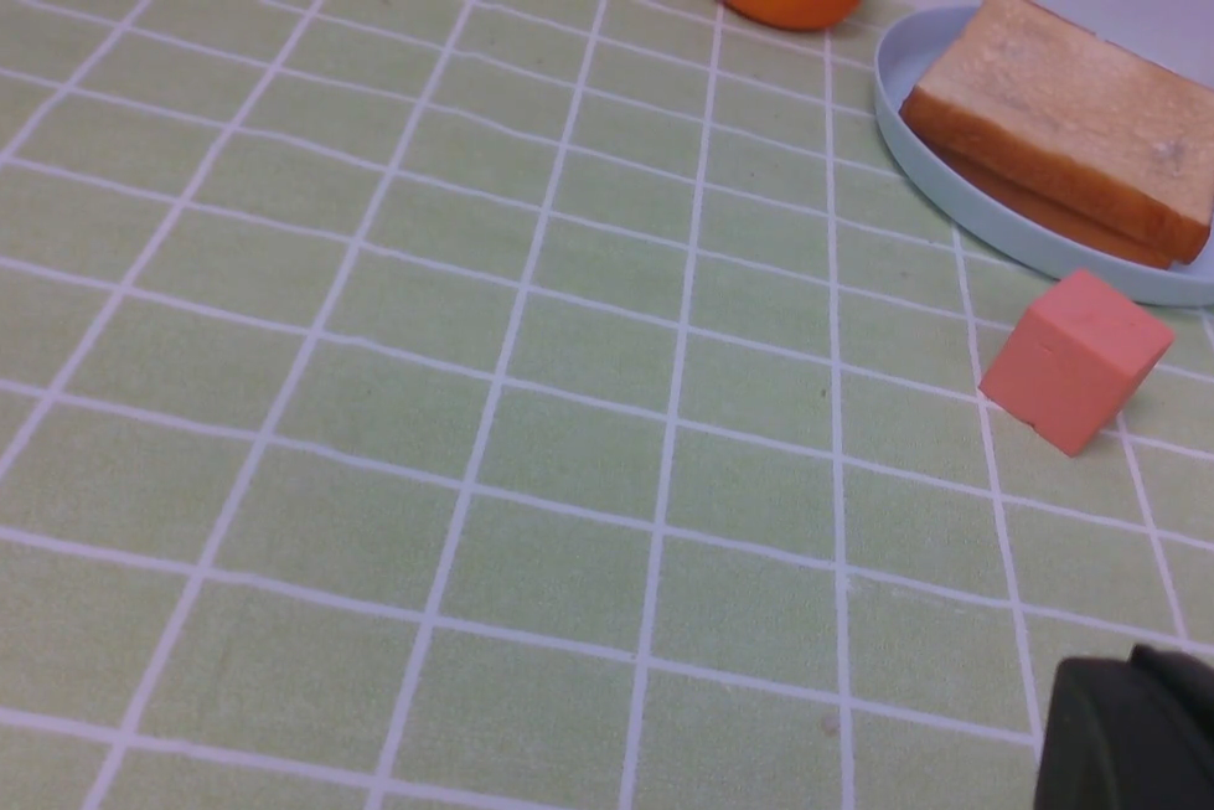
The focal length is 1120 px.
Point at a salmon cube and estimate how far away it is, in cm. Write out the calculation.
Location: (1074, 359)
Edges: (1028, 424), (1122, 294)
Size in the image = √((1122 - 1028)² + (424 - 294)²) = 160 px
Actual size ≈ 4.7 cm
Distance from the camera = focal length × actual size / size in the image = 1120 × 4.7 / 160 = 32.9 cm
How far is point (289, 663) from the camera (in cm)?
21.4
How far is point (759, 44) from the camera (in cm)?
45.4
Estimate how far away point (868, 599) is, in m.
0.264
